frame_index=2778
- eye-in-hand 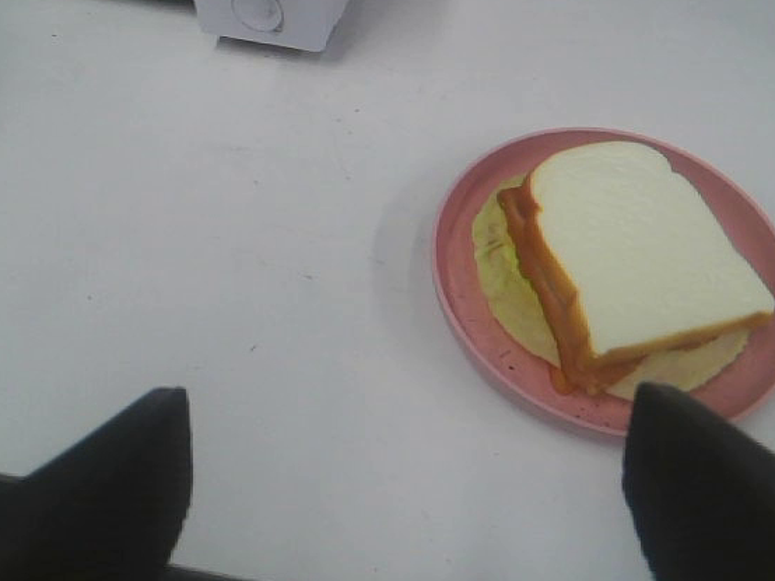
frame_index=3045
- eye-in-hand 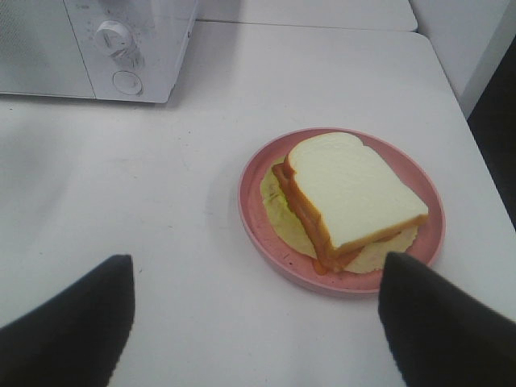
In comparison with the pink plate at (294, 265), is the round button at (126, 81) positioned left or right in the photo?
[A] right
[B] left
B
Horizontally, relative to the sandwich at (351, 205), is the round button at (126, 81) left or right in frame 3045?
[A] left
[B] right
A
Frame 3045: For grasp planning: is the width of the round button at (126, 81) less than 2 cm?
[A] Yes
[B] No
B
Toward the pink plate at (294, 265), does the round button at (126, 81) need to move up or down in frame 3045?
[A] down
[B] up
A
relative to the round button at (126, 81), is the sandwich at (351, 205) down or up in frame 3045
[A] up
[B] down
B
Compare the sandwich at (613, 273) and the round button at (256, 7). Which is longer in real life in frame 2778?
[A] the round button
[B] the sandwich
B
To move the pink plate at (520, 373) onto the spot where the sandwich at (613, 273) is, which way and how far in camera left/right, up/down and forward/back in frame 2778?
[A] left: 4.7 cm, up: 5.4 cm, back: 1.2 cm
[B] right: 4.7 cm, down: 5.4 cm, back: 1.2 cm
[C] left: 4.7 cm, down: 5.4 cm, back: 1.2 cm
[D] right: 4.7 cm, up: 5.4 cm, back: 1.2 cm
D
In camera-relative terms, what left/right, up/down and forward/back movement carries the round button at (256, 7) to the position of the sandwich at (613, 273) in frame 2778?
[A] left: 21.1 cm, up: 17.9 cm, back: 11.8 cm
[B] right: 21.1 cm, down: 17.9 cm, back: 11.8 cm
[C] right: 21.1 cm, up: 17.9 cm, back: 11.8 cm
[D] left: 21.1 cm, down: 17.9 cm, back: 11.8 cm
B
